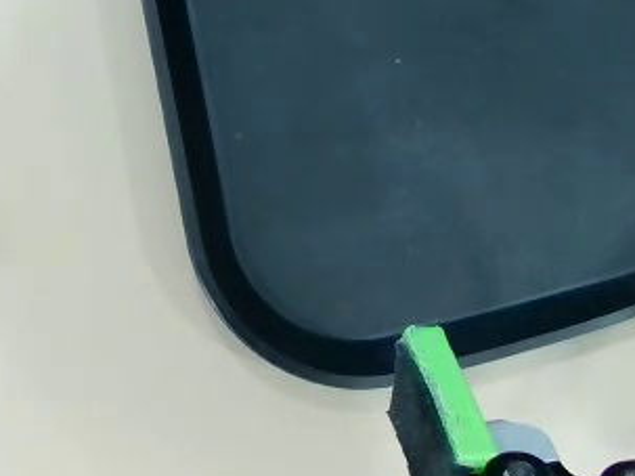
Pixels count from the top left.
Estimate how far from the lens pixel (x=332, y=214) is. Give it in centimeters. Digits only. 25.6
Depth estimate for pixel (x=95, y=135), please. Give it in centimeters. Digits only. 24.5
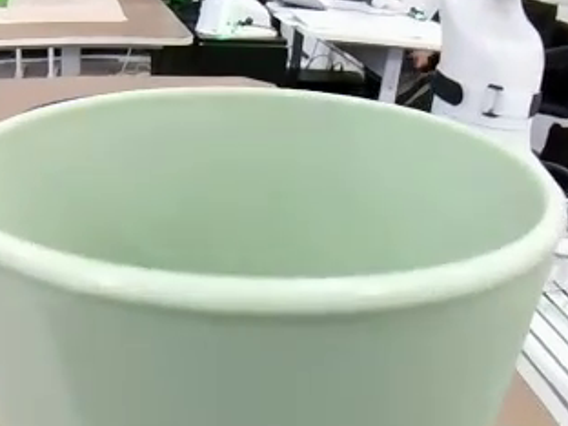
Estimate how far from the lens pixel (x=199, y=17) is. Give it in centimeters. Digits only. 169.4
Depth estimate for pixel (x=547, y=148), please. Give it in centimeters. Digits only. 285.0
